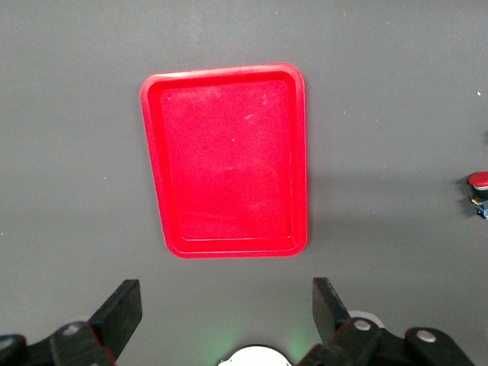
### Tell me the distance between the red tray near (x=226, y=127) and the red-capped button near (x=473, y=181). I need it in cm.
About 42.4 centimetres.

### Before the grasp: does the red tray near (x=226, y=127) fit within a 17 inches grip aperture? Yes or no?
yes

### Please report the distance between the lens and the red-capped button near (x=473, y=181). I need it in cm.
It's about 48.7 centimetres away.

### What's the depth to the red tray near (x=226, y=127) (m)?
About 0.509 metres.

